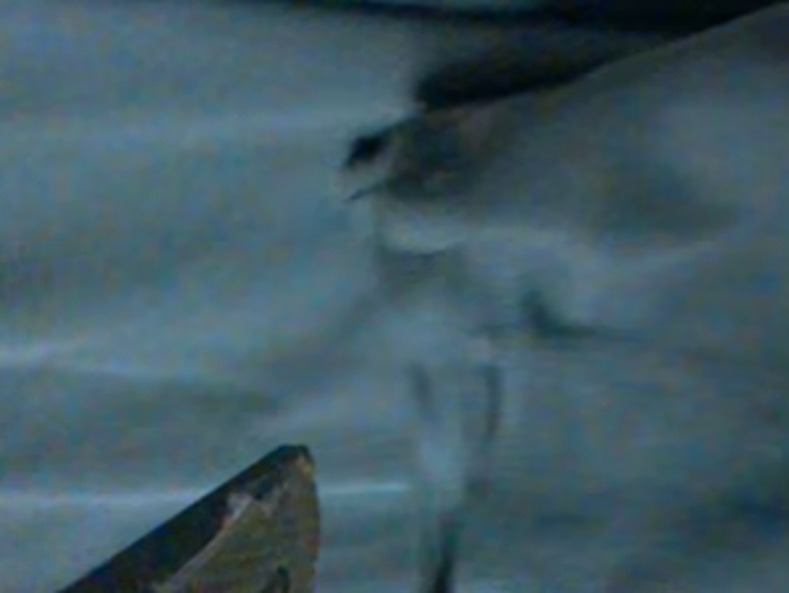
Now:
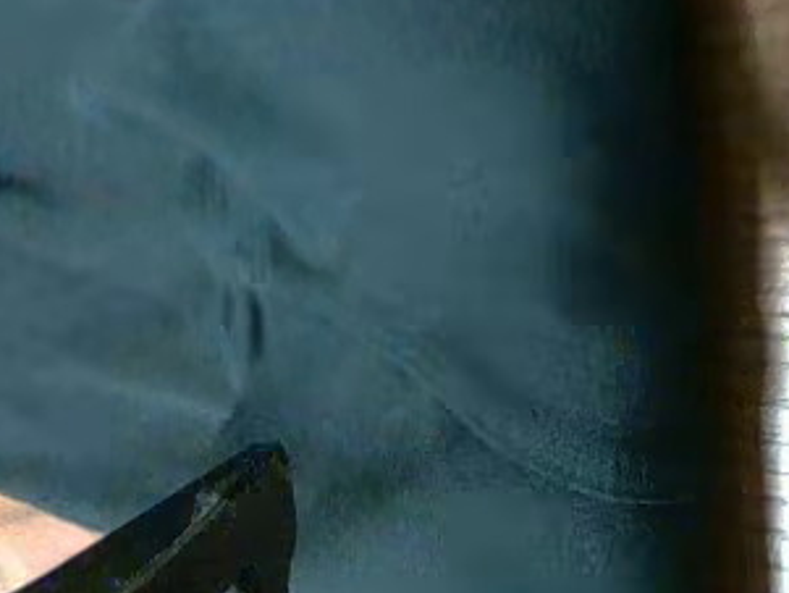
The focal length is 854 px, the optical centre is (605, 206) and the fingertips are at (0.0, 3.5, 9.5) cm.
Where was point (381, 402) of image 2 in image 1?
[720, 445]
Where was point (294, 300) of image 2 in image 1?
[559, 365]
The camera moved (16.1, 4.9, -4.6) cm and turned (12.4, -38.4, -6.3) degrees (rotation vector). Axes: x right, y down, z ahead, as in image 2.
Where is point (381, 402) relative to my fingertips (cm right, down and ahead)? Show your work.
Match in image 1: (720, 445)
Lens distortion: small
Corrected for the turn = (720, 445) rotated by (-12.4, 38.4, 6.3) degrees = (1497, 895)
Shift in x = 1497 − 381 = 1116 px
Pixels from centre = 1497 − 605 = 892 px
Depth = (focal length × move right − pixels from centre × move ahead) ÷ shift = (854 × 16.1 − 892 × (-4.6)) ÷ 1116 = (13749.4 − (-4103.2)) ÷ 1116 = 17852.6 ÷ 1116 = 16.0 cm
Right of the camera = (x − centre x) × depth ÷ focal length = (381 − 605) × 16.0 ÷ 854 = -4.2 cm
Down from the camera = (y − centre y) × depth ÷ focal length = (402 − 206) × 16.0 ÷ 854 = 3.7 cm
Offset = (right, down, depth) − fingertips = (-4.2, 3.7, 16.0) − (0.0, 3.5, 9.5) = (-4.2, 0.2, 6.5) cm
Is that point where the fingertips would close? no
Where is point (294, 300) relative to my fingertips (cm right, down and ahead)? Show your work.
Match in image 1: (559, 365)
Lens distortion: small
Corrected for the turn = (559, 365) rotated by (-12.4, 38.4, 6.3) degrees = (1196, 667)
Shift in x = 1196 − 294 = 902 px
Pixels from centre = 1196 − 605 = 591 px
Depth = (focal length × move right − pixels from centre × move ahead) ÷ shift = (854 × 16.1 − 591 × (-4.6)) ÷ 902 = (13749.4 − (-2718.6)) ÷ 902 = 16468 ÷ 902 = 18.3 cm
Right of the camera = (x − centre x) × depth ÷ focal length = (294 − 605) × 18.3 ÷ 854 = -6.7 cm
Down from the camera = (y − centre y) × depth ÷ focal length = (300 − 206) × 18.3 ÷ 854 = 2.0 cm
Offset = (right, down, depth) − fingertips = (-6.7, 2.0, 18.3) − (0.0, 3.5, 9.5) = (-6.7, -1.5, 8.8) cm
Is that point where the fingertips would close? no
